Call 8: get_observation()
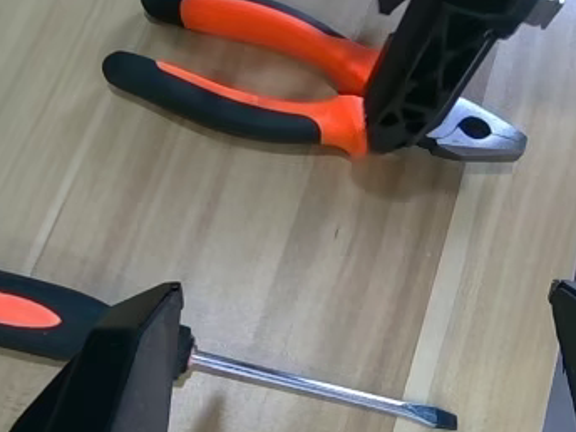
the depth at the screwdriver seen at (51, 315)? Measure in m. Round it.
0.23 m.
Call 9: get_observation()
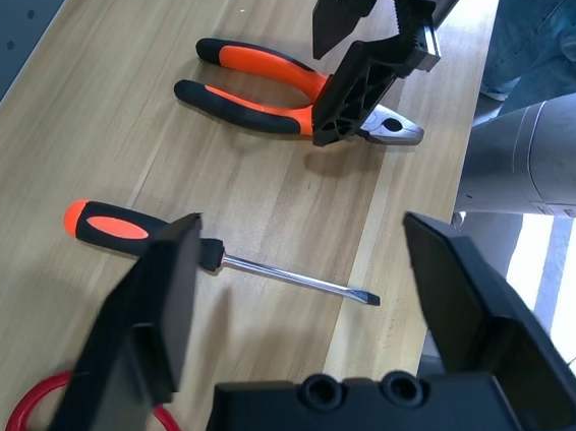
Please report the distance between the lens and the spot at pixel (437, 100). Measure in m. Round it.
0.28 m.
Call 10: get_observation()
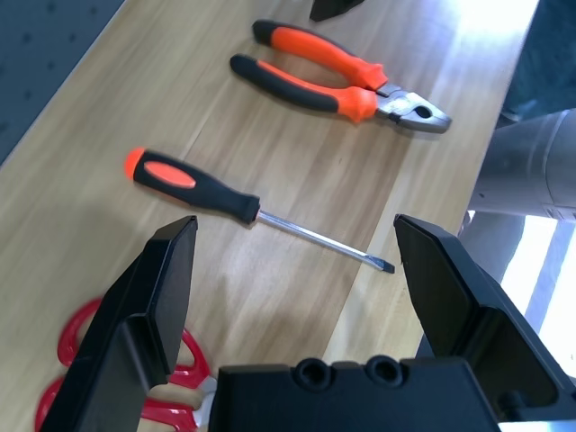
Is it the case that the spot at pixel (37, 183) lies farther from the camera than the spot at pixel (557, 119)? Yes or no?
No.
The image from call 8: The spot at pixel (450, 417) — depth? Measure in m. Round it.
0.23 m.
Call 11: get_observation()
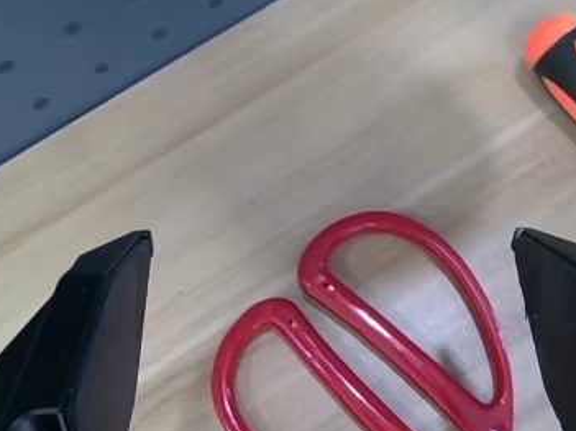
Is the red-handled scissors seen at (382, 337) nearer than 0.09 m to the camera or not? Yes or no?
No.
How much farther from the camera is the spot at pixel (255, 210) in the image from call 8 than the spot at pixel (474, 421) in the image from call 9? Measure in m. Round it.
0.20 m.
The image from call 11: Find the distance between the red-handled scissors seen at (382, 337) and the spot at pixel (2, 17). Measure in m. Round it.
0.16 m.
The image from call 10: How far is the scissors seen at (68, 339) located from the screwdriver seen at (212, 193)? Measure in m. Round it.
0.12 m.
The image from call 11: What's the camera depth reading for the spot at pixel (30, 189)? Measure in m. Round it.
0.25 m.
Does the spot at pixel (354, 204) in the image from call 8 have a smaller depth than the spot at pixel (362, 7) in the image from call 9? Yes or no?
No.
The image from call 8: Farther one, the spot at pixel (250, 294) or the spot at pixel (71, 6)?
The spot at pixel (71, 6).
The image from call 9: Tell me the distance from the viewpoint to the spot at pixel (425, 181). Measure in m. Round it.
0.26 m.
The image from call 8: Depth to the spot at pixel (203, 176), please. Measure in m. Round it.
0.26 m.
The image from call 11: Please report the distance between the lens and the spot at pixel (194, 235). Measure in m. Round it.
0.24 m.
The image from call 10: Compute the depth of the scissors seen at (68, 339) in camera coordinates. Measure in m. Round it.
0.21 m.
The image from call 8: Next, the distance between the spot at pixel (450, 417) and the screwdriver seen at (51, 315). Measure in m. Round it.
0.14 m.
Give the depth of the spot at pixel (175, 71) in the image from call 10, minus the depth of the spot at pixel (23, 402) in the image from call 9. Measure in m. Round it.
0.06 m.
